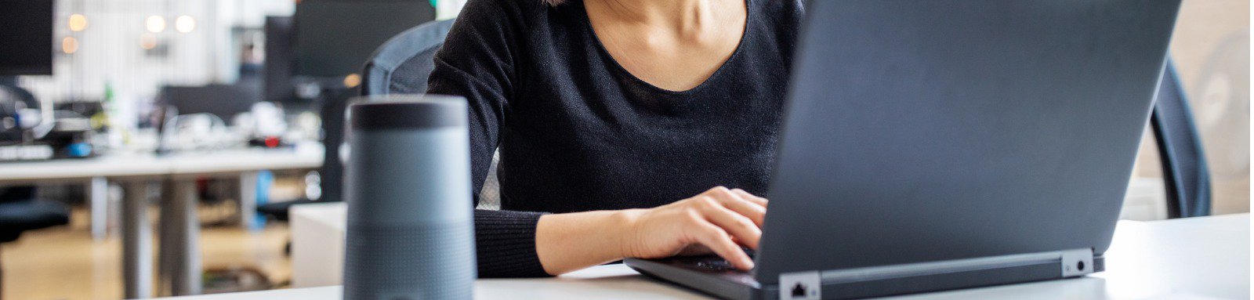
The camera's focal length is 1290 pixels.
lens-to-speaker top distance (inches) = 35.6
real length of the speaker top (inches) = 3.2
